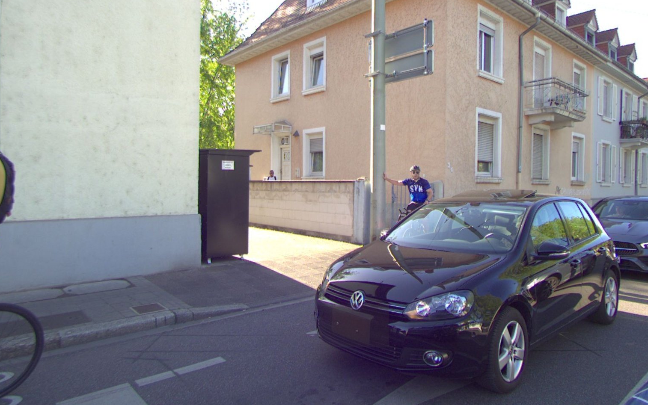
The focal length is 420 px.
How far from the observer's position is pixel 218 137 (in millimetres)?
27684

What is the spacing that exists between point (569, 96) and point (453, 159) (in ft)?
21.4

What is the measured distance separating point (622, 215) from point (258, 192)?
30.1ft

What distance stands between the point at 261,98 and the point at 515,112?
1035 centimetres

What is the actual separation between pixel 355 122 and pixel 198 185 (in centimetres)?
835

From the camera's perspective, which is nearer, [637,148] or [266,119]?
[266,119]

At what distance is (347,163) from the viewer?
15.1 meters

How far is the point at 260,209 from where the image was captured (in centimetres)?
1314

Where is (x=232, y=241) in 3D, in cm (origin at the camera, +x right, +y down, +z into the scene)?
(-166, 68, 767)

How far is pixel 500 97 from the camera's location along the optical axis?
14307mm

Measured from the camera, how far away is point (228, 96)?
1167 inches

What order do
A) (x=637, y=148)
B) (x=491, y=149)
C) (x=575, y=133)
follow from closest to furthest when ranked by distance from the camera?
(x=491, y=149)
(x=575, y=133)
(x=637, y=148)

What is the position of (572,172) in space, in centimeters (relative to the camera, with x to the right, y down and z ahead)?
(1071, -127, 1888)

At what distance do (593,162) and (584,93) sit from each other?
4.95m

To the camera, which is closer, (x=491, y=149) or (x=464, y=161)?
(x=464, y=161)

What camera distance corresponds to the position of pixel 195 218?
23.1 feet

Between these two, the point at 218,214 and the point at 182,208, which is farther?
the point at 218,214

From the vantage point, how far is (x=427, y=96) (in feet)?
41.5

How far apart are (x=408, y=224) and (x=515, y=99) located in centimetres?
1225

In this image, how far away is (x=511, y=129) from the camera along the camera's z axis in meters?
14.9

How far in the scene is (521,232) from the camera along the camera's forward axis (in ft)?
12.6

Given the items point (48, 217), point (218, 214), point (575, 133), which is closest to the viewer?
point (48, 217)

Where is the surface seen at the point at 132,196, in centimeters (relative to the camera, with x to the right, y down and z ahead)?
(-295, -9, 639)
